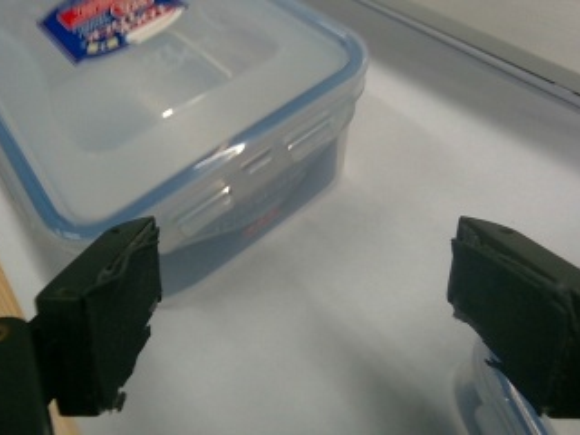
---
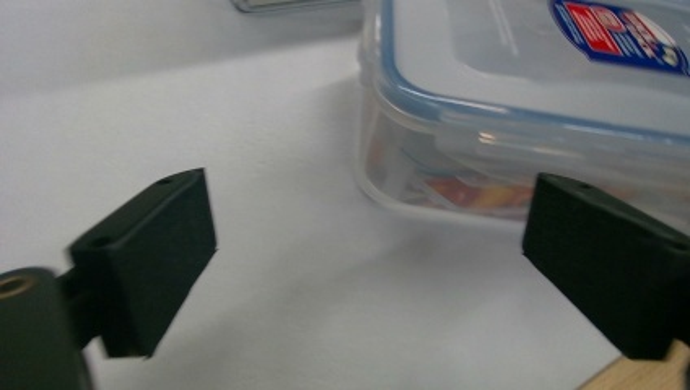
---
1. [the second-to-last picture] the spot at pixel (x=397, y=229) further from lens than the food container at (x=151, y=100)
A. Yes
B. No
A. Yes
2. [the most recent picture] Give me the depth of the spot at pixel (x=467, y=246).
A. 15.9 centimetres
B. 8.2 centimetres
A. 15.9 centimetres
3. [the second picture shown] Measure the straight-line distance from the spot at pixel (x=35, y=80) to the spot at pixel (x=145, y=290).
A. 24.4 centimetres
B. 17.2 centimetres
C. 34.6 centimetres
B. 17.2 centimetres
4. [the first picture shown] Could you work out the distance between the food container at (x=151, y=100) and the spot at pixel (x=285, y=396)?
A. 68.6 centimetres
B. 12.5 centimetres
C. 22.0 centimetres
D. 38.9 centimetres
B. 12.5 centimetres
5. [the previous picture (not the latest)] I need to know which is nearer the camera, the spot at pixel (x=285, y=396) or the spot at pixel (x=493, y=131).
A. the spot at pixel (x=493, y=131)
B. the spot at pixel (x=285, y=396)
B. the spot at pixel (x=285, y=396)
